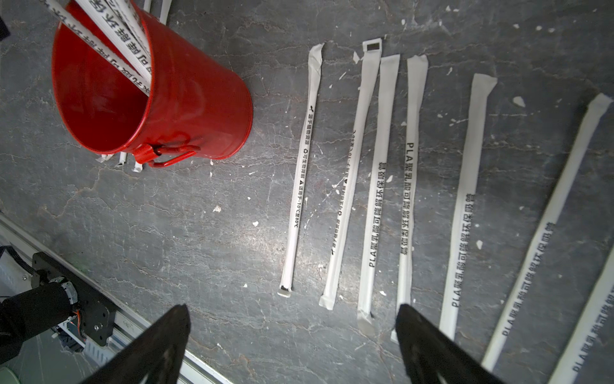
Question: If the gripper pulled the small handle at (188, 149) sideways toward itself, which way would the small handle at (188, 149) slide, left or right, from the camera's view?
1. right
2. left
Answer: 1.

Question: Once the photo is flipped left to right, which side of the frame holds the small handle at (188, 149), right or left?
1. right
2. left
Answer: 1.

